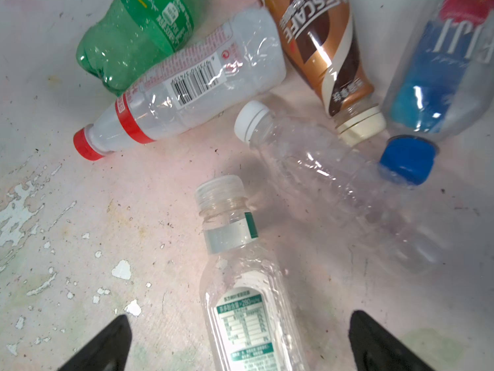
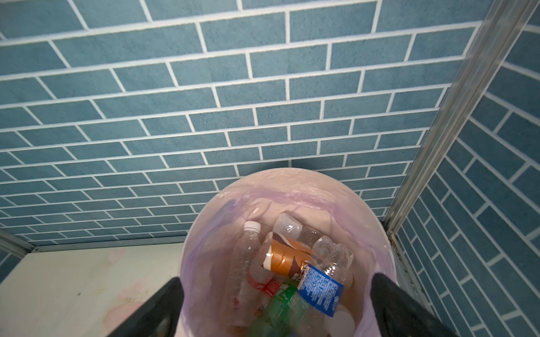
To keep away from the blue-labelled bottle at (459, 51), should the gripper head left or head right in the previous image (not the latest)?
Left.
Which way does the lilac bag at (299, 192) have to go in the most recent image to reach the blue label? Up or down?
Down.
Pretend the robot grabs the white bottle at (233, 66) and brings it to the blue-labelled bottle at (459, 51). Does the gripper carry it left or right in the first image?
Right.
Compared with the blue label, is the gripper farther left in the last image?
Yes.
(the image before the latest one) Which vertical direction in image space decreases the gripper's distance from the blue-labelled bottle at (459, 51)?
Up.
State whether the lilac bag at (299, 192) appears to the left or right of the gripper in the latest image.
Right.
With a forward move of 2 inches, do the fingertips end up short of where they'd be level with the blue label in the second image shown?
Yes.
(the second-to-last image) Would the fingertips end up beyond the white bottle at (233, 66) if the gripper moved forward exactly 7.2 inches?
Yes.
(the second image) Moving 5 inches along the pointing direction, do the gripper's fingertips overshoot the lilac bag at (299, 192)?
No.
